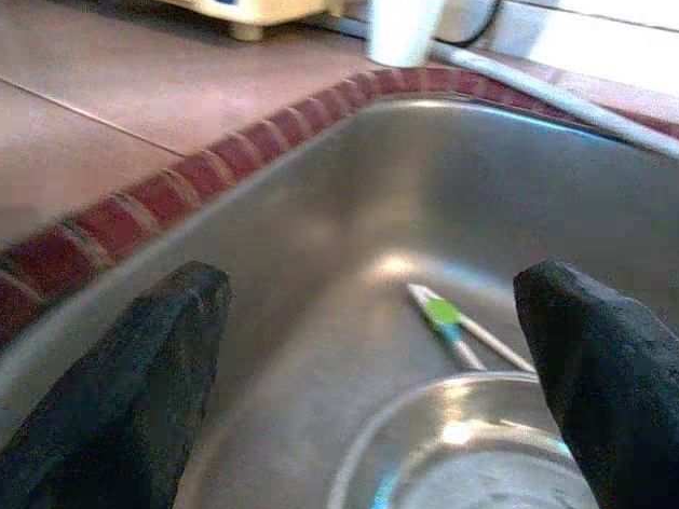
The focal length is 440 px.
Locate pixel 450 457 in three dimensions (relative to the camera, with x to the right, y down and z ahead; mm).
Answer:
(51, 93, 198)

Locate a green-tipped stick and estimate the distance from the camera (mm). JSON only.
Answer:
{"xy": [443, 315], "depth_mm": 309}

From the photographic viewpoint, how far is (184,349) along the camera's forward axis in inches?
2.85

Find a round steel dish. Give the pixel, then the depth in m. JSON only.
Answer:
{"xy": [469, 449], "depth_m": 0.201}

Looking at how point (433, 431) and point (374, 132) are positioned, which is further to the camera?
point (374, 132)

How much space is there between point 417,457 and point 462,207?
17.0 cm

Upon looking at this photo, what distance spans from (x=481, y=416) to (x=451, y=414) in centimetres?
1.5

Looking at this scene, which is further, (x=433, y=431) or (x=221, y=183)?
(x=433, y=431)

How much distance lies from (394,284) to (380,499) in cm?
16.6

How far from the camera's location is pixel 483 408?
20.7cm

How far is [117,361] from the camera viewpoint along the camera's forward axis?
62mm

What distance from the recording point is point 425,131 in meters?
0.28

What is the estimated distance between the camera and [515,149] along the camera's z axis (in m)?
0.27

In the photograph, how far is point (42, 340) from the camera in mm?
113

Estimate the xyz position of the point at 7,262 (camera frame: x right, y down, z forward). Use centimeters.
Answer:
(-8.6, 0.2, 11.3)

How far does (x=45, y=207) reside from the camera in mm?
132

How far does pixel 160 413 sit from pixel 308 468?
0.19m

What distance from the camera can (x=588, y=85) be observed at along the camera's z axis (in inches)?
11.47

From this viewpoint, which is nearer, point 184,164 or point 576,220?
point 184,164
